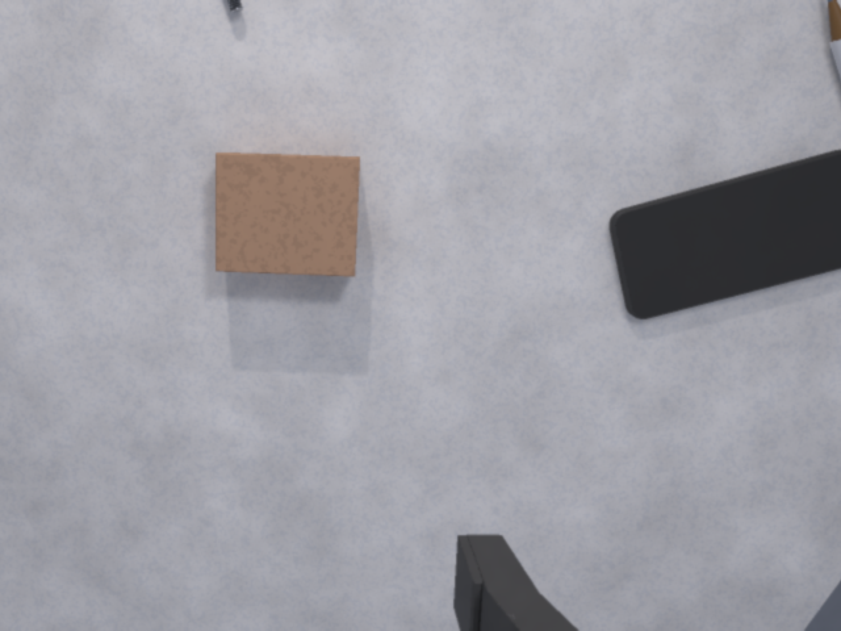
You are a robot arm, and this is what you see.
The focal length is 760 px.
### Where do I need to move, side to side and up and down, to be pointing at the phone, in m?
Right: 0.264 m, then up: 0.036 m.

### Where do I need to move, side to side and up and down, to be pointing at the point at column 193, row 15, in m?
Left: 0.057 m, then up: 0.160 m.

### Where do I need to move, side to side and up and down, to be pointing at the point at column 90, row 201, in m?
Left: 0.125 m, then up: 0.053 m.

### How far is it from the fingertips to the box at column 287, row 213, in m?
0.293 m.

